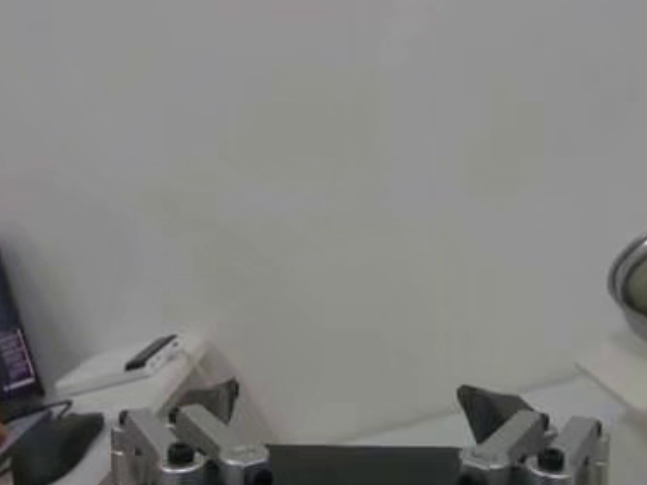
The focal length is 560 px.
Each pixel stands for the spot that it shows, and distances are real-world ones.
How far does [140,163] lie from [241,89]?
16.8 cm

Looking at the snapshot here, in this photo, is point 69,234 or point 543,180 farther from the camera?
point 69,234

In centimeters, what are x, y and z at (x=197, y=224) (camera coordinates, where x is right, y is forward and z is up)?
(-16.7, 74.4, 2.4)

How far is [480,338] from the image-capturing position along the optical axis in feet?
2.323

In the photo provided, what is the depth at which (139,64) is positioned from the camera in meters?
0.711

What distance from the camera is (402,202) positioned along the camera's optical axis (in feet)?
2.260

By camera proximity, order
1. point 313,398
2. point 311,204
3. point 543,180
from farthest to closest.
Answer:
point 313,398, point 311,204, point 543,180

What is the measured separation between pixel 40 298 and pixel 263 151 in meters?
0.400

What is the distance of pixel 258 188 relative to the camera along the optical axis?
2.357ft

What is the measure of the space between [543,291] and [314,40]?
1.337 ft

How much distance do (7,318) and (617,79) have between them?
32.78 inches

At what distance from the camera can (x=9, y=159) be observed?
0.772m

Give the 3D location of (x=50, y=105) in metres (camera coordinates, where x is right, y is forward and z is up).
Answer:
(-0.361, 0.744, 0.181)

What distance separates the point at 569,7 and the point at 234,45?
0.381m

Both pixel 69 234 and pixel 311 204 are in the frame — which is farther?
pixel 69 234

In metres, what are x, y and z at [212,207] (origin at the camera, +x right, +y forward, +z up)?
(-0.145, 0.735, 0.045)

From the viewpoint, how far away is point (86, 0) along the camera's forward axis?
2.314 feet

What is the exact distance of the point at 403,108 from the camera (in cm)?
66.4

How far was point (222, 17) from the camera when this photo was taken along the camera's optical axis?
0.679m

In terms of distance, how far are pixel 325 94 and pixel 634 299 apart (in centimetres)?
41.2

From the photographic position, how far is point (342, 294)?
2.391ft

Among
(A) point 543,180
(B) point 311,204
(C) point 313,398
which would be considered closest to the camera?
(A) point 543,180

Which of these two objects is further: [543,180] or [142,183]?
[142,183]
